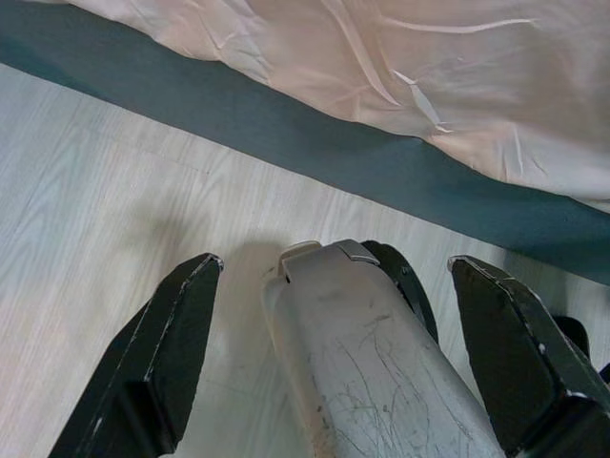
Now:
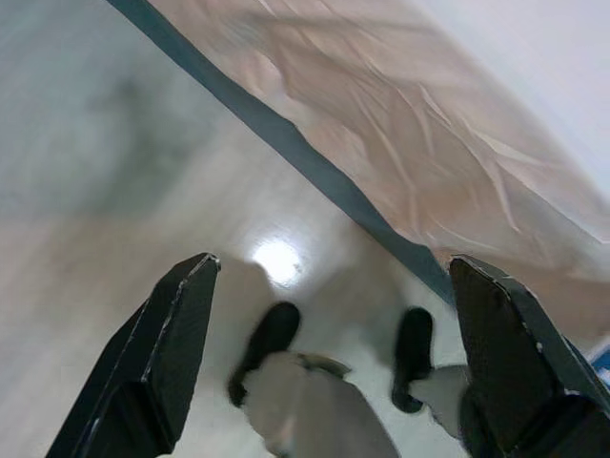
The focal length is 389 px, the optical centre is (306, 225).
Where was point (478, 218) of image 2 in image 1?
out of view
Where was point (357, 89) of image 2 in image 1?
out of view
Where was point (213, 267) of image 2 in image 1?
on the gripper
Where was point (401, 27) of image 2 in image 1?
out of view
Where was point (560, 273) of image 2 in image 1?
out of view
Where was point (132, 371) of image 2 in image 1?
on the gripper
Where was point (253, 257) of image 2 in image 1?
hidden
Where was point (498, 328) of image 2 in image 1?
on the gripper
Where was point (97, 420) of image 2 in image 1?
on the gripper
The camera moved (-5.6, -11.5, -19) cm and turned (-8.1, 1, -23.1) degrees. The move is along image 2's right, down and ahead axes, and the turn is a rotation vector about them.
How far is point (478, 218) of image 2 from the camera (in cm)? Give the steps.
Match in image 1: out of view, so can't triangulate
Depth by eye ~ 34.0 cm
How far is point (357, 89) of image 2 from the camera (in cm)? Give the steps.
Match in image 1: out of view, so can't triangulate
Depth by eye ~ 33.0 cm
